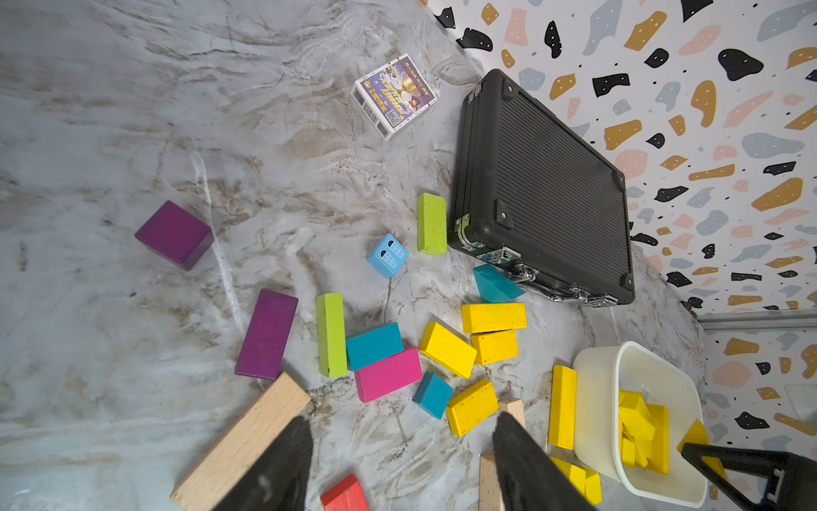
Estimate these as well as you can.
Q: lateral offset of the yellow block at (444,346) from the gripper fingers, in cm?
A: 4.1 centimetres to the right
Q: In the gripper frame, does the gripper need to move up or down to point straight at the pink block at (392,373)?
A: down
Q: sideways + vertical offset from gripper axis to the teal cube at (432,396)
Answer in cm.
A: 2.7 centimetres to the right and 13.9 centimetres down
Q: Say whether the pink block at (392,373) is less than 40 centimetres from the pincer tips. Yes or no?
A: yes
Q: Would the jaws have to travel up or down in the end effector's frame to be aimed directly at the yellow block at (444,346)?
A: down
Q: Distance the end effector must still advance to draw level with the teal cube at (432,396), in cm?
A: around 12.8 centimetres
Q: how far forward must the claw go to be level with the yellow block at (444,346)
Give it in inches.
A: around 6.3 inches
